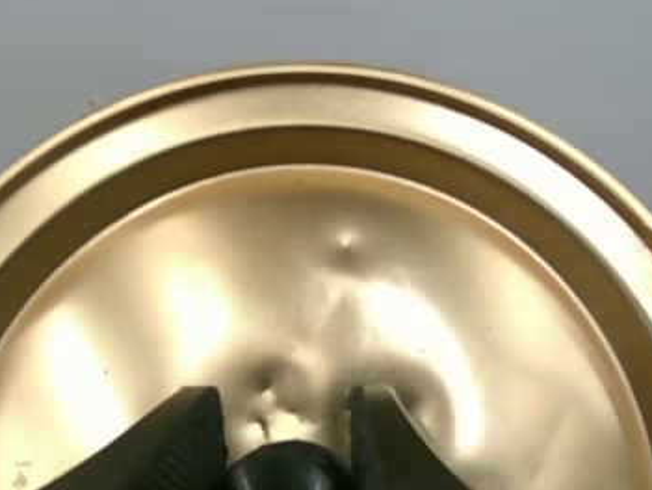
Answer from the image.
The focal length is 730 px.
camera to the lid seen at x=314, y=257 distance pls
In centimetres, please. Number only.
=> 14.7
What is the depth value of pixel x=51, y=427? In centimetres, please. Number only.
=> 14.2
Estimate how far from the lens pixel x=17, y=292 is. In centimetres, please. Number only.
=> 14.5
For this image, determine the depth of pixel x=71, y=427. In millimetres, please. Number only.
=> 142
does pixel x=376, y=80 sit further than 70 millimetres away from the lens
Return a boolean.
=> true
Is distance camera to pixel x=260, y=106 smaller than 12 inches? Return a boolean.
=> true
